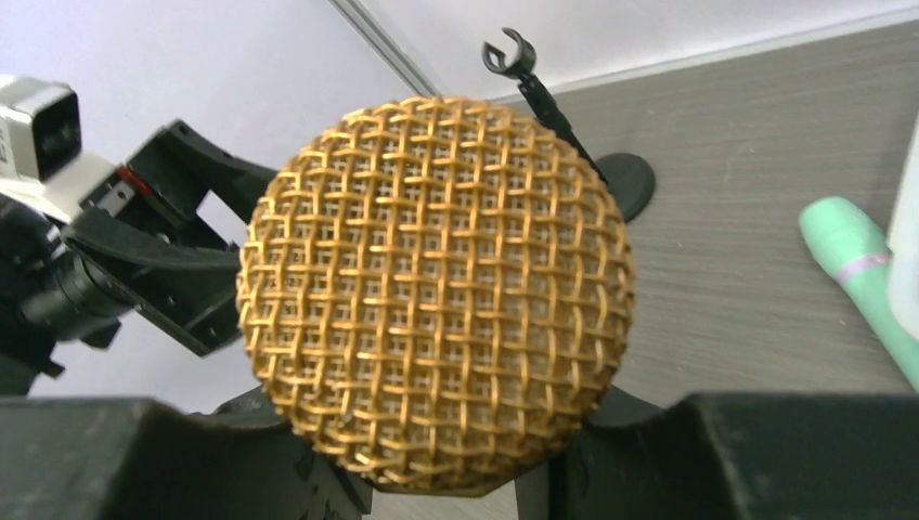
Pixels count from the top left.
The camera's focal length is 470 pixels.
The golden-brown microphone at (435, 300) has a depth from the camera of 6.5 cm.
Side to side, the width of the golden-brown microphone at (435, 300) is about 5.9 cm.
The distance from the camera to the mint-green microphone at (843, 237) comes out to 34.4 cm.
